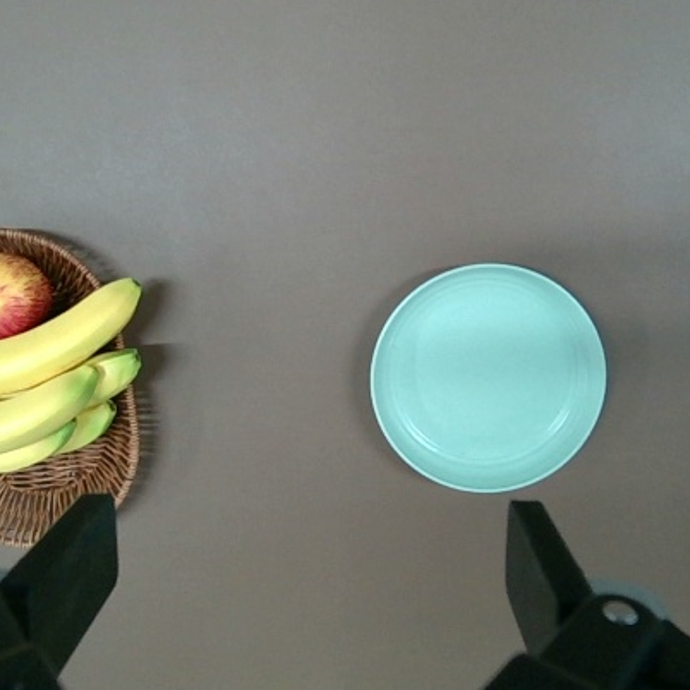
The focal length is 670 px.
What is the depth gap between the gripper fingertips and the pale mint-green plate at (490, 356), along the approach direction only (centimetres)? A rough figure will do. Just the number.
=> 42
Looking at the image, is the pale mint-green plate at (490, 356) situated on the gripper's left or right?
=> right
